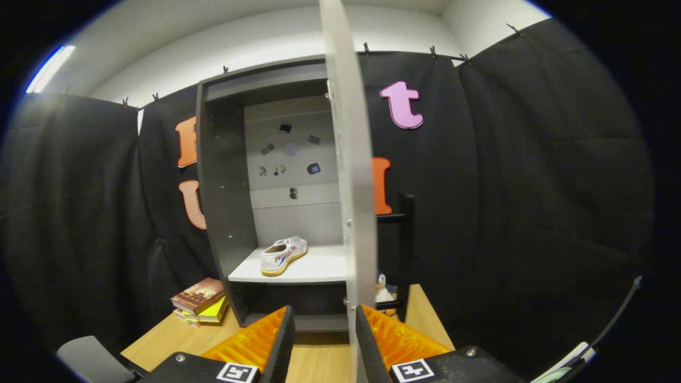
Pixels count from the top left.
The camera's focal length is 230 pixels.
The distance between the lens and the spot at (492,245) is 89.6 centimetres.
Of the spot at (431,231) and the spot at (254,356), the shallower in depth is the spot at (254,356).
In camera coordinates, the spot at (273,125) has a depth of 76.8 centimetres.
Of the spot at (328,257) and the spot at (204,172), the more distant from the viewpoint is the spot at (328,257).
